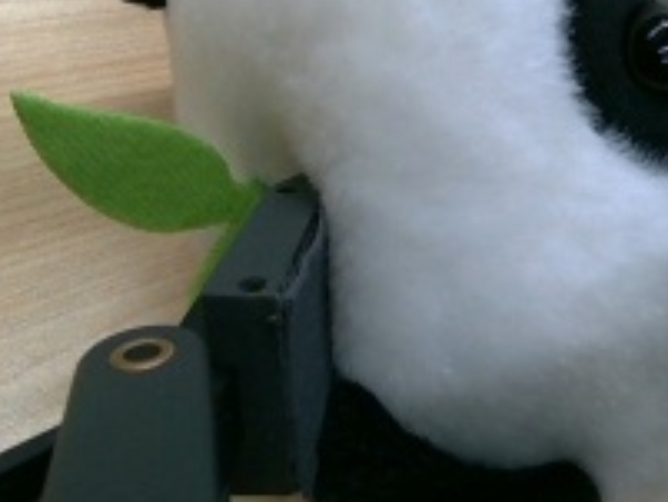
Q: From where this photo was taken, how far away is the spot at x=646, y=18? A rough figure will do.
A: 9 centimetres.
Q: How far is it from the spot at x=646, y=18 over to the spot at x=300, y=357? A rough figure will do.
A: 6 centimetres.
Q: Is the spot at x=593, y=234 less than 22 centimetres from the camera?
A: Yes.
